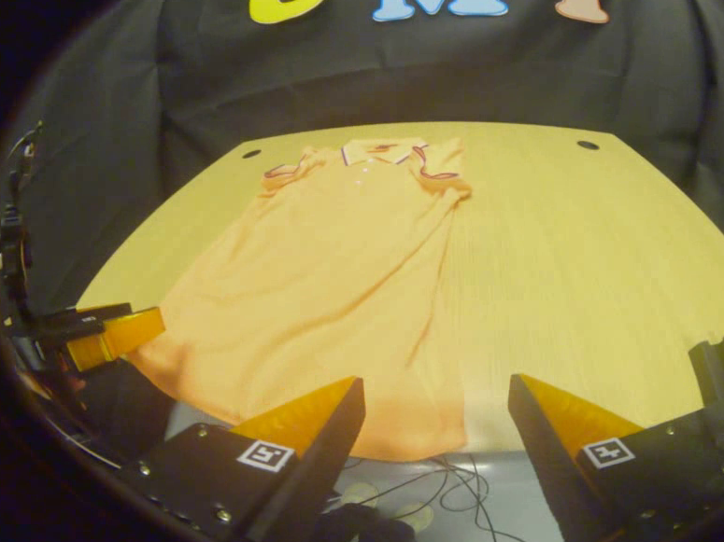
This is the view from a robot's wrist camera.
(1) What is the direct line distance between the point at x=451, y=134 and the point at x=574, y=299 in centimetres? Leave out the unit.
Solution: 51.7
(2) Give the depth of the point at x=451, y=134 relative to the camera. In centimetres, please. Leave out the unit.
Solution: 57.8
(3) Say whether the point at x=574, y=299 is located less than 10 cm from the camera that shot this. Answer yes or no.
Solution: No.
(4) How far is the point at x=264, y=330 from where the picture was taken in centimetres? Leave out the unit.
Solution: 27.6
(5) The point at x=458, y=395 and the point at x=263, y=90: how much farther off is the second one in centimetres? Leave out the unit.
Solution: 52.7
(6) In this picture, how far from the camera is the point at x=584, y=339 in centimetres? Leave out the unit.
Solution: 19.8
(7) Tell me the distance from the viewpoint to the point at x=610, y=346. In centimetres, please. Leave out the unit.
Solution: 18.3
